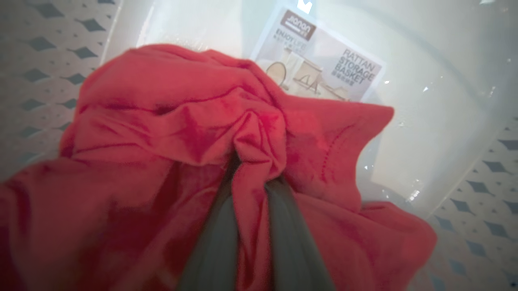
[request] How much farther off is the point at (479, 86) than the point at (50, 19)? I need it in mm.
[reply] around 33 millimetres
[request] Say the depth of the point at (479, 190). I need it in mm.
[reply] around 115 millimetres
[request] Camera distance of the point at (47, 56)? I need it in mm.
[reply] around 83 millimetres
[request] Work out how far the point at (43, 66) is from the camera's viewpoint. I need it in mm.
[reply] around 84 millimetres
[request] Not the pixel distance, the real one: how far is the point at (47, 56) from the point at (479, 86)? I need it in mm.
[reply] around 230 millimetres
